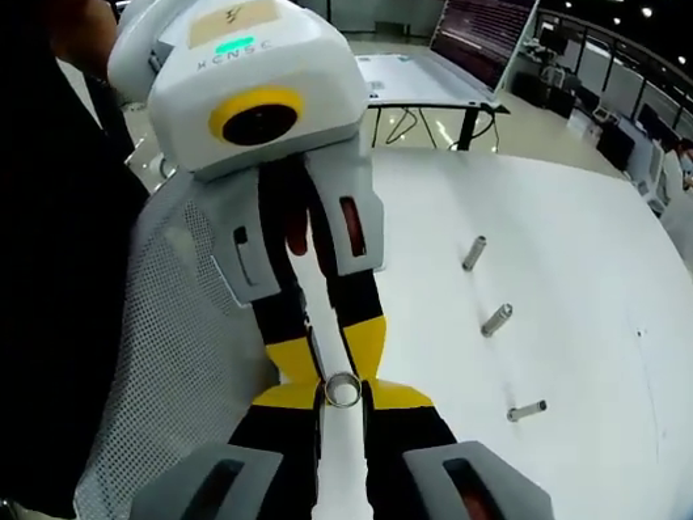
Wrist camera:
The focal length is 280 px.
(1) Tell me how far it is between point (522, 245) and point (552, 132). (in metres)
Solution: My estimate is 3.721 m.
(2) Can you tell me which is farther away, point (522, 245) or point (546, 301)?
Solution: Point (522, 245) is more distant.
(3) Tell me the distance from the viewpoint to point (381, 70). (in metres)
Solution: Somewhere near 0.490 m.
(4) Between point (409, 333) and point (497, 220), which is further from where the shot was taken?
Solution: That's point (497, 220).
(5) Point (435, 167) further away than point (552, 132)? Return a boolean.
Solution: false
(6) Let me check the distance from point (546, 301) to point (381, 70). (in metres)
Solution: 0.538 m or so.
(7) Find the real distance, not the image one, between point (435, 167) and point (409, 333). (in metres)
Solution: About 0.348 m, straight-line.
